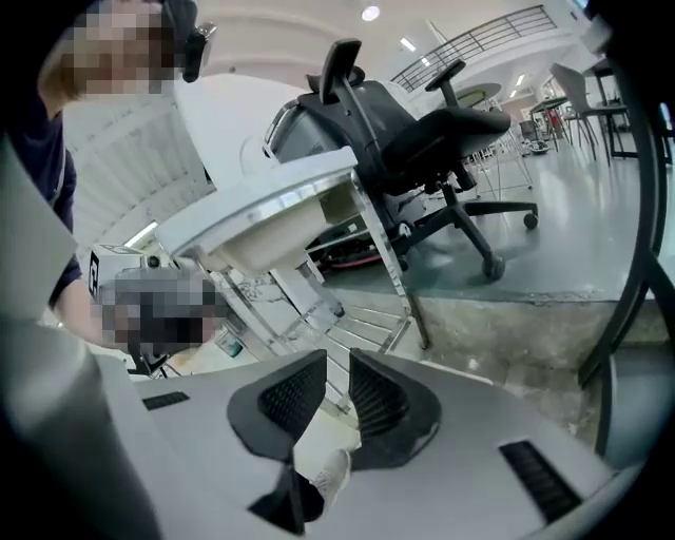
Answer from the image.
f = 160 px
how far apart point (233,253) and the black office chair at (422,137)
A) 33.8cm
B) 48.4cm
C) 23.6cm
B) 48.4cm
Straight-line distance, point (378,277) to point (354,254)?
A) 42.7cm
B) 23.7cm
B) 23.7cm
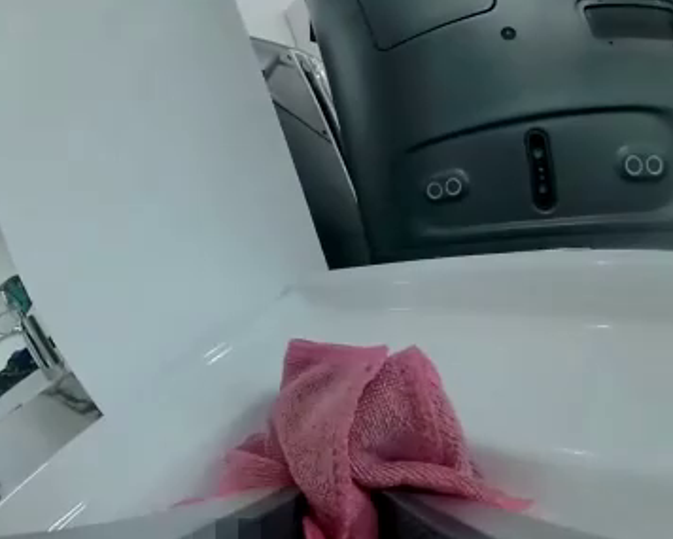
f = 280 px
how far apart the pink towel at (350,424) and point (150,243)
A) 12.5cm
B) 19.6cm
C) 8.0cm
D) 30.7cm
B) 19.6cm
Straight-line distance, point (140,273) to point (269,250)?
A) 35.6cm
B) 16.7cm
C) 11.4cm
D) 24.4cm
C) 11.4cm
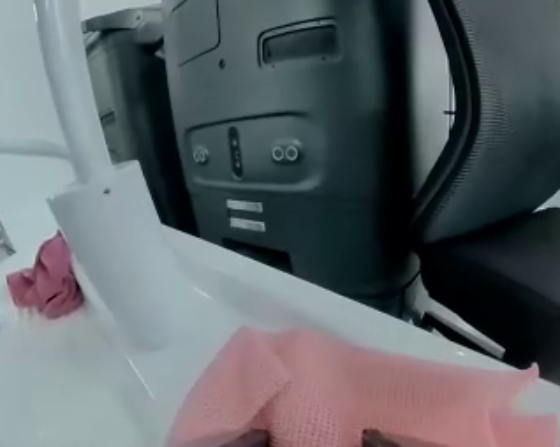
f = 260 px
how far apart point (546,275) and point (324,187)
A) 51.3cm
B) 31.6cm
B) 31.6cm
Straight-line distance, point (486,280) to point (365,69)?
A) 58.0cm
B) 30.3cm
C) 110.9cm
B) 30.3cm
